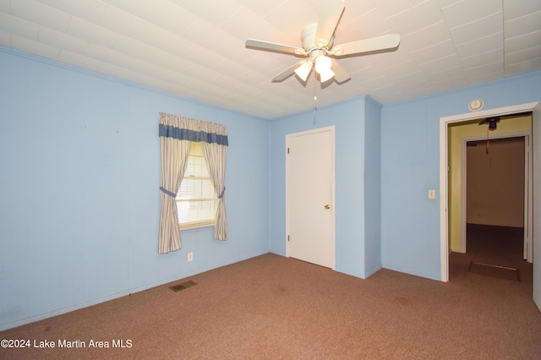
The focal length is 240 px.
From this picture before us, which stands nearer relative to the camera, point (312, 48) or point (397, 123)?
point (312, 48)

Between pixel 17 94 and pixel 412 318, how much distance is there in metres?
4.31

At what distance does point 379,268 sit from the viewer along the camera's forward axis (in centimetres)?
373

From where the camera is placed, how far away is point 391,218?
371 cm

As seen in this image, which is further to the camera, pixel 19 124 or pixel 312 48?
pixel 19 124

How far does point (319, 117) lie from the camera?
391 cm

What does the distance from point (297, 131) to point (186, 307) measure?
3058 millimetres

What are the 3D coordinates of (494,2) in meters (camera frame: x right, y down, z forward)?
(1.52, -1.21, 1.65)

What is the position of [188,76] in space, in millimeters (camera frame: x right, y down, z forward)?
(-925, -1175, 2758)

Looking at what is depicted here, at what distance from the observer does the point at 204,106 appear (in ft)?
12.1

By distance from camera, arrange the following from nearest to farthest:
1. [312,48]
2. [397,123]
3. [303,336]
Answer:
[312,48]
[303,336]
[397,123]

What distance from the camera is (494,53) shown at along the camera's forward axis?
229 centimetres

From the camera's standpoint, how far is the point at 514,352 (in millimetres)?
1879

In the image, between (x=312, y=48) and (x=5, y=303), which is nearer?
(x=312, y=48)

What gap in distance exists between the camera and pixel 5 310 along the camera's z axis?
218 centimetres

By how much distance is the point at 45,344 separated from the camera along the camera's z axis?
2.00 meters

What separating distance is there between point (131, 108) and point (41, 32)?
1.04m

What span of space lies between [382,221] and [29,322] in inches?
171

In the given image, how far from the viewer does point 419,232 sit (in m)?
3.45

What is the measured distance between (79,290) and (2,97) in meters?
1.98

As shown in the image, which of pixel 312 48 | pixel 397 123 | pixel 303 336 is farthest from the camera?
pixel 397 123

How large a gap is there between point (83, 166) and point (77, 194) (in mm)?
300

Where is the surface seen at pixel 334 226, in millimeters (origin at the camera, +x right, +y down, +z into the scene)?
(974, 703, 3709)
